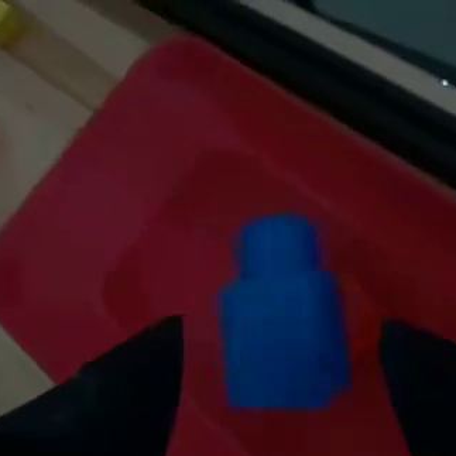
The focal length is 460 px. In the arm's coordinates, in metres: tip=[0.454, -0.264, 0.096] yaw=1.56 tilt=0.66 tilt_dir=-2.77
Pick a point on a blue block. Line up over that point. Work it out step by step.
Blue block: at (280, 314)
Where the gripper would land: (302, 339)
Offset right in the picture: about -0.006 m
Offset up in the picture: about 0.007 m
Picture right, in the arm's axes = (cos(yaw), sin(yaw)) = (cos(1.56), sin(1.56)) = (0.011, 1.000)
Picture up, in the arm's axes = (-sin(yaw), cos(yaw)) = (-1.000, 0.011)
Move = offset right * picture right + offset up * picture up = -0.006 * (0.011, 1.000) + 0.007 * (-1.000, 0.011) = (-0.007, -0.006) m
New position = tip + move = (0.454, -0.264) + (-0.007, -0.006) = (0.447, -0.270) m
Distance to move = sqrt((-0.007)^2 + (-0.006)^2) = 0.009 m
Lined up to begin with (within 0.02 m)? 0.009 < 0.02, so yes
